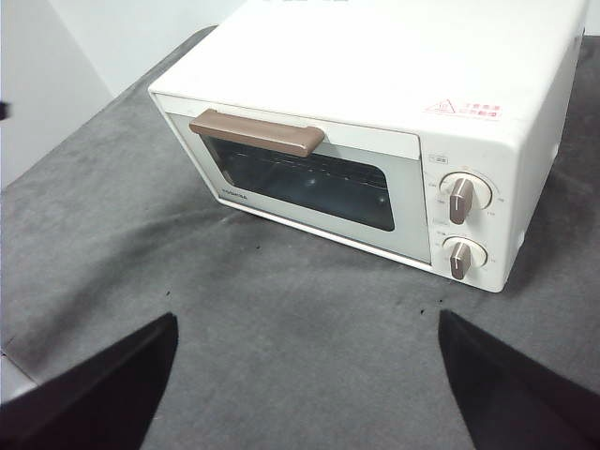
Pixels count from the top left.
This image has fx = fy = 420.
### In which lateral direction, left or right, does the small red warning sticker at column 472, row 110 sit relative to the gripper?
right

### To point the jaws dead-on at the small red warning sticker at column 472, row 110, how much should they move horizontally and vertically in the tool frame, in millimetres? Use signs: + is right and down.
(109, -41)

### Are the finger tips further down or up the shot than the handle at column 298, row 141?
Down

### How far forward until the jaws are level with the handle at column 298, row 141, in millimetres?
230

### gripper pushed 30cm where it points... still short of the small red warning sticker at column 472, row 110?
No

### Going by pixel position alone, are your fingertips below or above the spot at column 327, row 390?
Above

